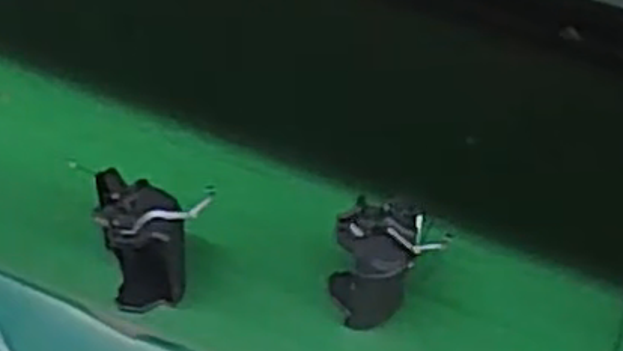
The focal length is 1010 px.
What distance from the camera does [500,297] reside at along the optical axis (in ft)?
1.805

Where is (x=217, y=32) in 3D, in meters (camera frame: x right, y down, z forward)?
(-0.069, -0.105, 0.749)

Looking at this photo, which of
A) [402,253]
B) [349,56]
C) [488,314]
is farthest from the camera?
[349,56]

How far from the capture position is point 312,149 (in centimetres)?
76.5

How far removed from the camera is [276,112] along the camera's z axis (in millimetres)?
761

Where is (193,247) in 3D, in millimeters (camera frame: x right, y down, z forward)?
(-66, 40, 563)

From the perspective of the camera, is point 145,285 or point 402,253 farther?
point 145,285

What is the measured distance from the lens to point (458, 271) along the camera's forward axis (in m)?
0.561

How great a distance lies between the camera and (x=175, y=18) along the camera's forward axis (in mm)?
753

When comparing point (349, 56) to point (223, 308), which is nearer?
point (223, 308)

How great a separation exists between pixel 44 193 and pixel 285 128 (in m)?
0.230

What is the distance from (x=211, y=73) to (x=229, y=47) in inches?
0.93

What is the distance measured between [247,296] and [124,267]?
0.230ft

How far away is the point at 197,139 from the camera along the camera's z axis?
612mm

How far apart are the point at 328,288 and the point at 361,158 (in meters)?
0.228

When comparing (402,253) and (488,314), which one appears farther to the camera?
(488,314)

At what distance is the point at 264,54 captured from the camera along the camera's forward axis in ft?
2.469

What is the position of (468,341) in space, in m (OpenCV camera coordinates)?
(0.083, 0.087, 0.531)

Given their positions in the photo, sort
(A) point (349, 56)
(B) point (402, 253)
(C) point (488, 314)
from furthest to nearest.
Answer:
(A) point (349, 56) → (C) point (488, 314) → (B) point (402, 253)

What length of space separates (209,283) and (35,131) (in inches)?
5.97

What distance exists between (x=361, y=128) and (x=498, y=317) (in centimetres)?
25.3

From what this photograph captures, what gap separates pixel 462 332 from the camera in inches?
21.02

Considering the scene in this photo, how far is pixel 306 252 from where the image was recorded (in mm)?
564
